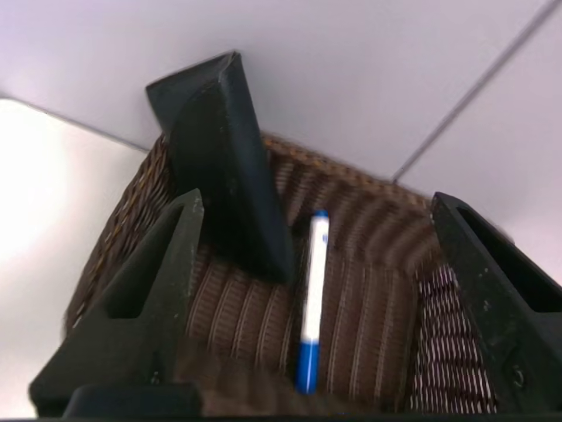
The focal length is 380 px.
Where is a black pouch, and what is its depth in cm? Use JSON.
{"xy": [220, 164], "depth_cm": 25.5}
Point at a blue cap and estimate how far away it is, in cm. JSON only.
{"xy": [308, 367], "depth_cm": 31.4}
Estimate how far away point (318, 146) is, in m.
0.308
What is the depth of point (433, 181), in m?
0.302
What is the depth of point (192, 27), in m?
0.245
